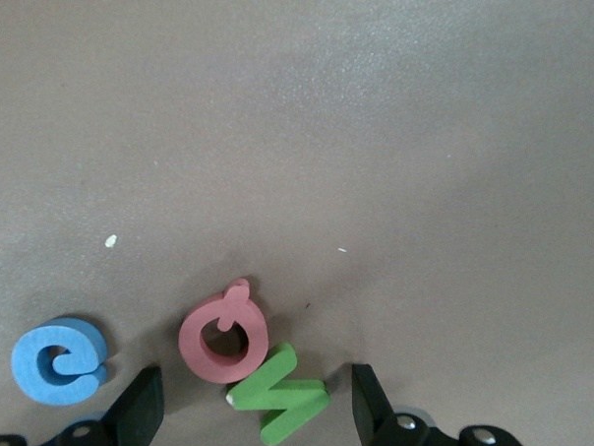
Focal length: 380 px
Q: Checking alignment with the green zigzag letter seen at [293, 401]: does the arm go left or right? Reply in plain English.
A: The green zigzag letter seen at [293, 401]? right.
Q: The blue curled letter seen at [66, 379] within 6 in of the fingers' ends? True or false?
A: true
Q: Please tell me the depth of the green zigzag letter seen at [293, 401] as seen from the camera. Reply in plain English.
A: About 5.8 in.
